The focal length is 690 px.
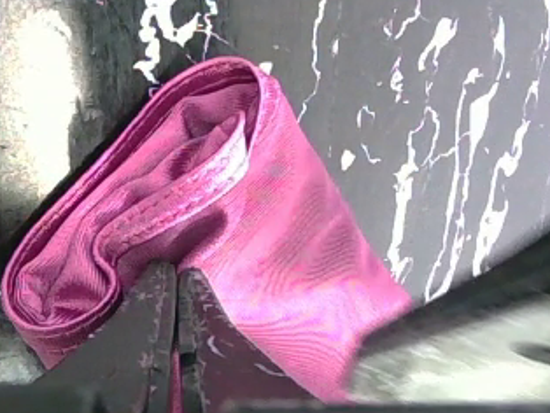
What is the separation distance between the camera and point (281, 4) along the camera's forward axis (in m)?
0.166

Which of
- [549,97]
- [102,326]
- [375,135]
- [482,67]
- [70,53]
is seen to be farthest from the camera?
[549,97]

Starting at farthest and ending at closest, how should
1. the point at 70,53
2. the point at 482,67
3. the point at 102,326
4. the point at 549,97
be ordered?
the point at 549,97
the point at 482,67
the point at 70,53
the point at 102,326

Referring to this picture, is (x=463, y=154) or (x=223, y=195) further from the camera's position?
(x=463, y=154)

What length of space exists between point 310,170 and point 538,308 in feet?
0.204

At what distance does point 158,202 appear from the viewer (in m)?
0.136

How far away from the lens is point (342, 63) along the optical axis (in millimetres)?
192

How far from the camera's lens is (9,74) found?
118mm

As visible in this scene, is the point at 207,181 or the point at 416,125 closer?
the point at 207,181

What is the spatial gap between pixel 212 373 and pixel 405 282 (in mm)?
182

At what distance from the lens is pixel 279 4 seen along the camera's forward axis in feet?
0.544

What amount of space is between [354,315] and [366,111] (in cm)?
6.0

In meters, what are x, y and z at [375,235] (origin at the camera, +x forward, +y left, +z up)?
(0.233, -0.033, -0.010)

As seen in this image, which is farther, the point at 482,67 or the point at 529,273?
the point at 482,67

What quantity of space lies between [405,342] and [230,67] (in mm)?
69

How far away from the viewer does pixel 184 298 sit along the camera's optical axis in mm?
123

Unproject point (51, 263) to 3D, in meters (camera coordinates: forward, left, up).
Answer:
(0.132, 0.044, -0.011)

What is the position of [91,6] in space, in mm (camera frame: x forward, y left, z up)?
(127, 35, 38)

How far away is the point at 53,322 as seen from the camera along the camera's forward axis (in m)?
0.129

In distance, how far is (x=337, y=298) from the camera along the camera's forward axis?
7.48 inches

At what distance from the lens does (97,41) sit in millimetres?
130

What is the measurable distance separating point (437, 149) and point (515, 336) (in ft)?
0.379

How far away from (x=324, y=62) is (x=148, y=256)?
0.079 metres
